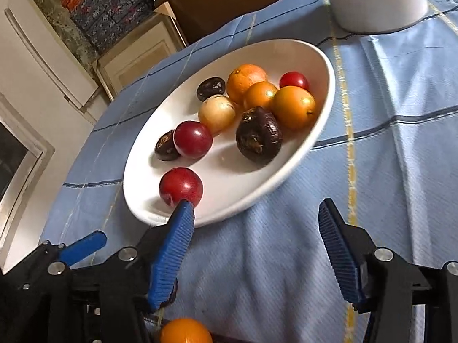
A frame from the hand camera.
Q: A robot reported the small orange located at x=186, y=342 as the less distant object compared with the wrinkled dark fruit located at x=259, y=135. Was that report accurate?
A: yes
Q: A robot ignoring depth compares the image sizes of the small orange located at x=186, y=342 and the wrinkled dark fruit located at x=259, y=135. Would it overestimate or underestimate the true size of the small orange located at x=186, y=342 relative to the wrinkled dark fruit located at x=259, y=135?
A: overestimate
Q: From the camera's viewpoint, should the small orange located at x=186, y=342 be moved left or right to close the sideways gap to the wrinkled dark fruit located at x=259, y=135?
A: right
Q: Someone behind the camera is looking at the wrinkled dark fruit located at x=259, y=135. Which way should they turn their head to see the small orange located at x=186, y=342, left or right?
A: left
